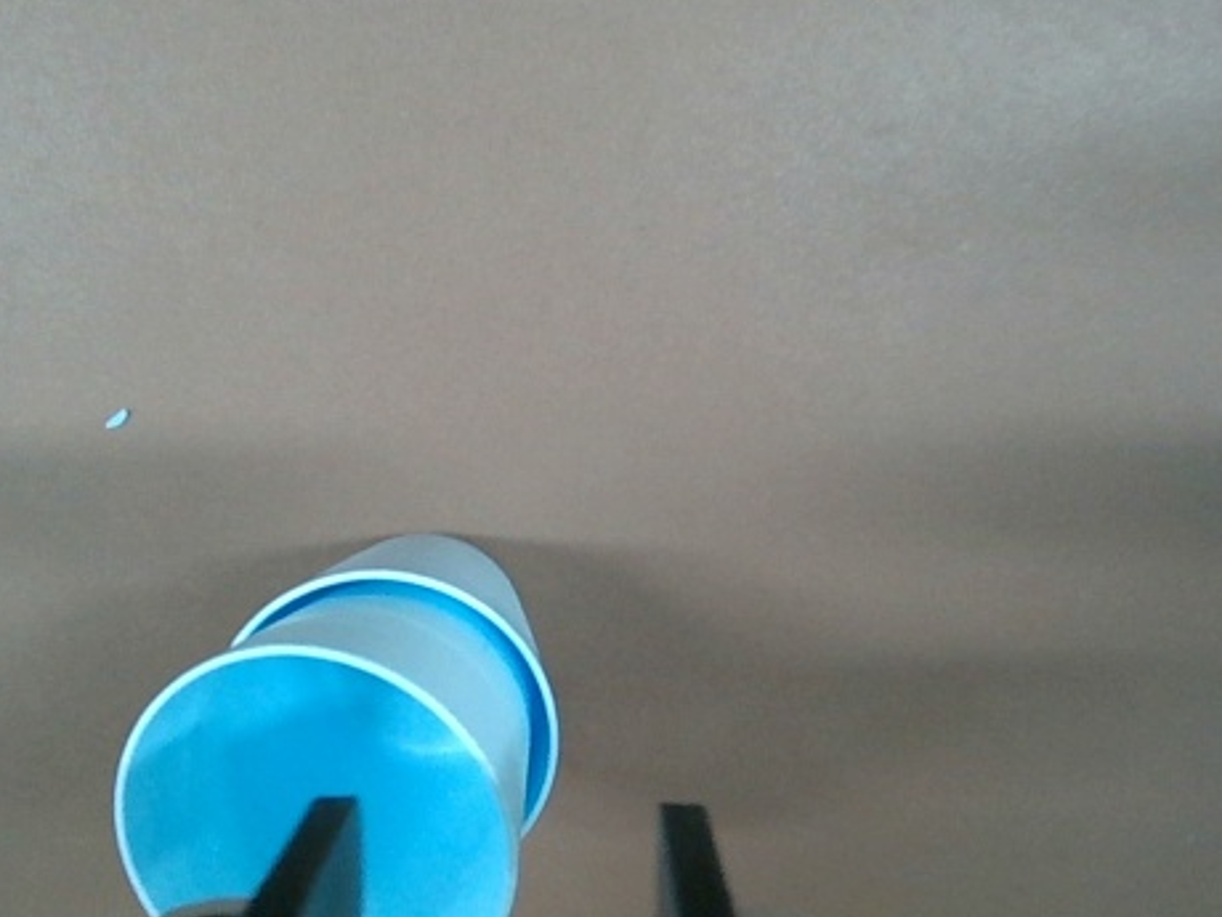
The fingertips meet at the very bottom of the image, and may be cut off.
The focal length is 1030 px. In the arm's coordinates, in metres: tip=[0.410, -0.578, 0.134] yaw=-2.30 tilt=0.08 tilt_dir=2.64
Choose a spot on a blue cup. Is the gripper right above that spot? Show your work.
Blue cup: pixel (399, 652)
Where the gripper would land: (512, 827)
Error right in the image ≈ -0.019 m
Error up in the image ≈ 0.032 m
Image right, in the arm's axes = (cos(yaw), sin(yaw)) = (cos(-2.30), sin(-2.30)) = (-0.666, -0.746)
Image up, in the arm's axes = (-sin(yaw), cos(yaw)) = (0.746, -0.666)
Move = error right * image right + error up * image up = -0.019 * (-0.666, -0.746) + 0.032 * (0.746, -0.666) = (0.037, -0.007) m
Goal = tip + move = (0.410, -0.578) + (0.037, -0.007) = (0.447, -0.585) m
Length of the move = sqrt(0.037^2 + (-0.007)^2) = 0.038 m
Lined up (within 0.02 m)? 0.038 >= 0.02, so no
